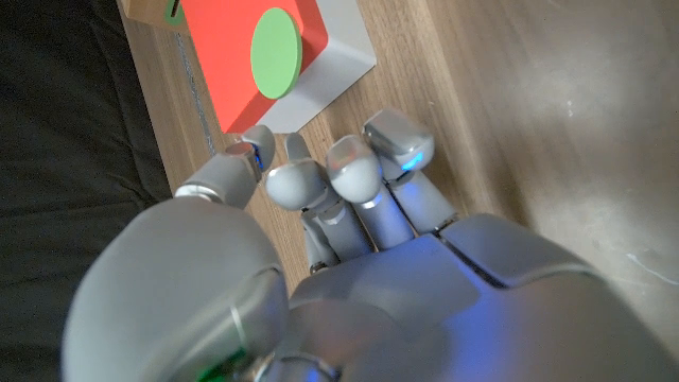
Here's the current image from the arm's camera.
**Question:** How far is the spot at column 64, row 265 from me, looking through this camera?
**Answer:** Roughly 44.3 cm from the viewpoint.

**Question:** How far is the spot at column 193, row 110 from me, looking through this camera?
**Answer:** Roughly 41.3 cm from the viewpoint.

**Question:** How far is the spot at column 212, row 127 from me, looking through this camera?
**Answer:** Roughly 37.8 cm from the viewpoint.

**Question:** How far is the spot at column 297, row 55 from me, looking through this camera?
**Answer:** Roughly 12.9 cm from the viewpoint.

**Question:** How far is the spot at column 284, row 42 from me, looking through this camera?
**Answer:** Roughly 13.3 cm from the viewpoint.

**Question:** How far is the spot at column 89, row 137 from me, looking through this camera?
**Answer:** Roughly 50.2 cm from the viewpoint.

